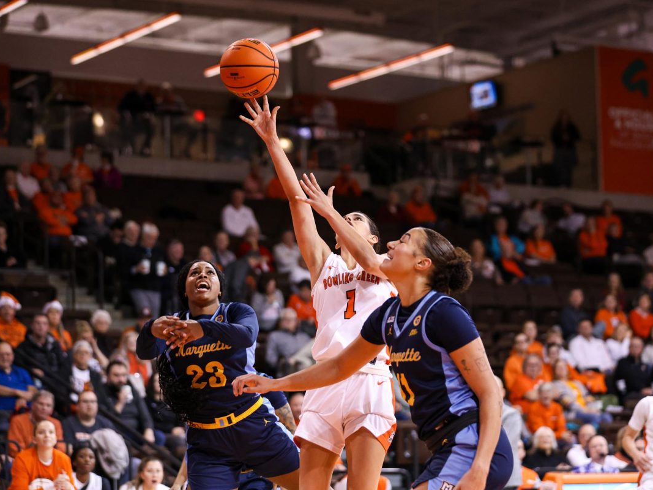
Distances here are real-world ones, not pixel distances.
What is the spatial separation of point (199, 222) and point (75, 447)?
803cm

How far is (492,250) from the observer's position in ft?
59.2

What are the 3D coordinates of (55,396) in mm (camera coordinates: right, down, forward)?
(-2840, 1590, 10812)

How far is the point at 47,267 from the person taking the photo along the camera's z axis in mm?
14714

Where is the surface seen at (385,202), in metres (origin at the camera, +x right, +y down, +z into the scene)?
(1.14, -0.82, 19.81)

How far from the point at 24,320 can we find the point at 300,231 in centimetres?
783

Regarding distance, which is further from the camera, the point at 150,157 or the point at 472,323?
the point at 150,157

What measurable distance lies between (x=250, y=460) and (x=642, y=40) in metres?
23.4

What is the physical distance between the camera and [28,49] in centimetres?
2475

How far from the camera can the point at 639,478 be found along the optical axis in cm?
827

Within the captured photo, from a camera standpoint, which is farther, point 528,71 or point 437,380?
point 528,71

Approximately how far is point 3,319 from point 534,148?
1362cm

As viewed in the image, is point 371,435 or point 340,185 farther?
point 340,185

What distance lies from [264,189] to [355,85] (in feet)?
34.9

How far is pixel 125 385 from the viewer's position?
35.7 ft

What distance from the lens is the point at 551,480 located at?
9.31 m

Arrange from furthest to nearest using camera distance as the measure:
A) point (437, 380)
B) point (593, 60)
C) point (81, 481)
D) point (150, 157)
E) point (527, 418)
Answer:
point (593, 60) → point (150, 157) → point (527, 418) → point (81, 481) → point (437, 380)

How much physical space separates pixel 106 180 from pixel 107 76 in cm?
915

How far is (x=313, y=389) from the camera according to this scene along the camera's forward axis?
17.1ft

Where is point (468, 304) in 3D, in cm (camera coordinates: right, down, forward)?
(222, 93, 1609)

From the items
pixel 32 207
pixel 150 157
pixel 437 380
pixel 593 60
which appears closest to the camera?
pixel 437 380

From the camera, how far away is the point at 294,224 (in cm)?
580

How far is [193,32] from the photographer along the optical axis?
88.2 ft
